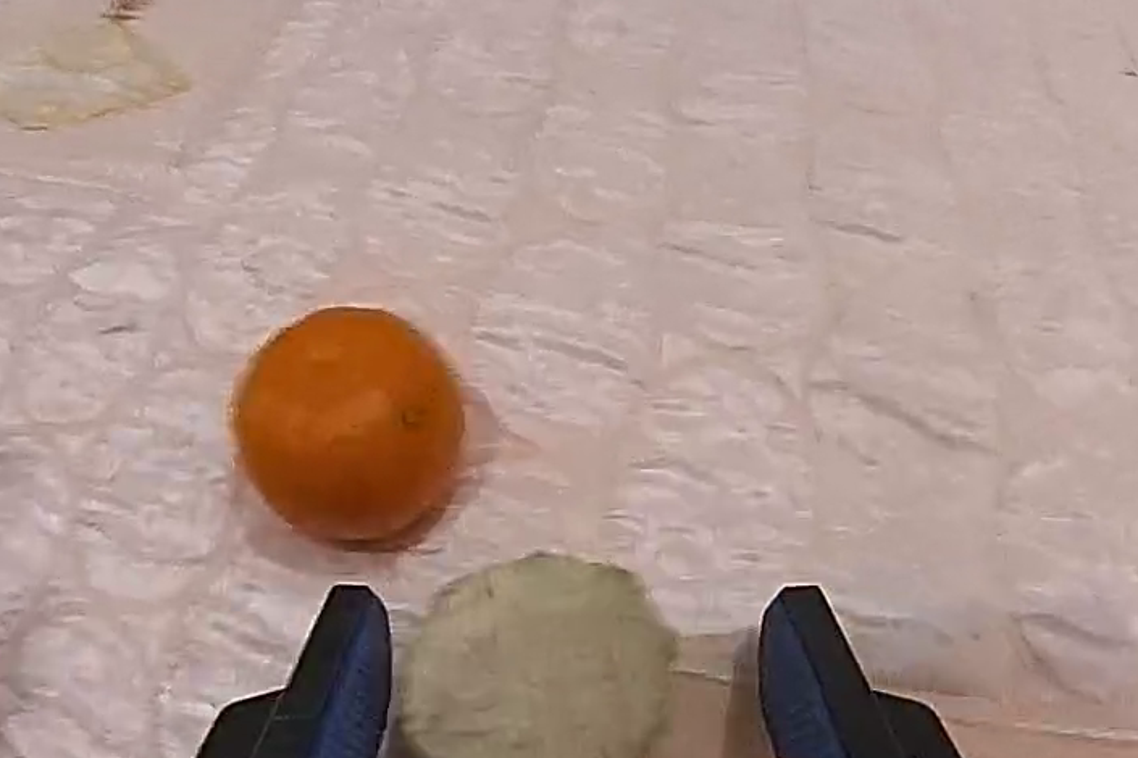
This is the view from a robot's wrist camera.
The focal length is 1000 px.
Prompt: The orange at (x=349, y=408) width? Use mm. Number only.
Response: 31

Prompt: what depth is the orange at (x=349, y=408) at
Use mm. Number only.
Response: 126

